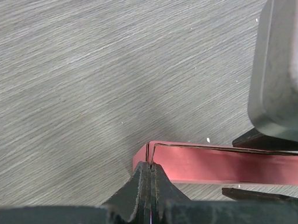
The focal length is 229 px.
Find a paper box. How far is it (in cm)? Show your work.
Position in the image: (225, 166)
Edges: (218, 184), (220, 147)
Size in the image = √((220 - 218)² + (184 - 147)²) = 37 px
Actual size ≈ 2.8 cm
Distance from the camera = focal length × actual size / size in the image = 229 × 2.8 / 37 = 17.3 cm
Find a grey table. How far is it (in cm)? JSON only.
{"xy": [56, 81], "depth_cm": 22.7}
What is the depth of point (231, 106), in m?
0.265
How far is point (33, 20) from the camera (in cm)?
23.0
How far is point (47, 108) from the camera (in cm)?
22.2
